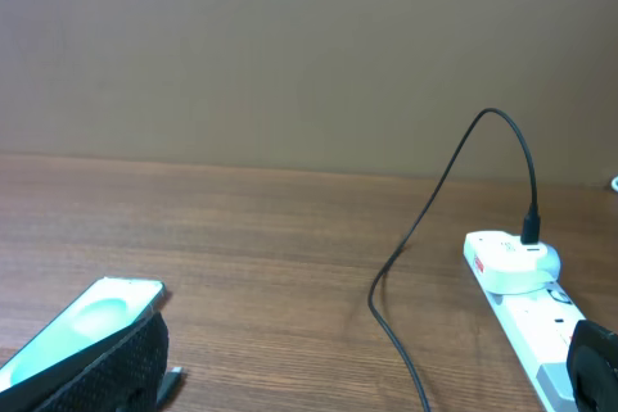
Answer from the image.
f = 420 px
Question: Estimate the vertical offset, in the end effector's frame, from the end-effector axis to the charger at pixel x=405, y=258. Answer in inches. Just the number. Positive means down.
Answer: 7.2

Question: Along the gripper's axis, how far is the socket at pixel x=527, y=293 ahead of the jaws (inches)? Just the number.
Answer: 8.4

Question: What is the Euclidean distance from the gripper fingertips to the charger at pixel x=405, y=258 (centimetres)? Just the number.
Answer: 35.5

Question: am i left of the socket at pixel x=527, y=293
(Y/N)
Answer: Y

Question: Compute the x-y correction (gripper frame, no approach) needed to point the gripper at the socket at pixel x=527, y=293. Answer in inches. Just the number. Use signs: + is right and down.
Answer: [5.3, 6.2]

